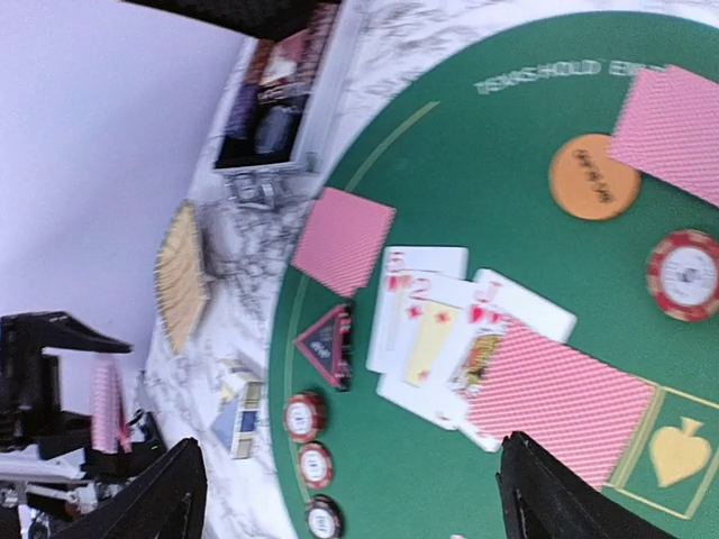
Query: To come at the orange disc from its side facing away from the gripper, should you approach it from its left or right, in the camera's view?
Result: right
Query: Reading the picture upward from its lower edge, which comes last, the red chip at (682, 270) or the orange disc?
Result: the orange disc
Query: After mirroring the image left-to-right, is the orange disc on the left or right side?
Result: left
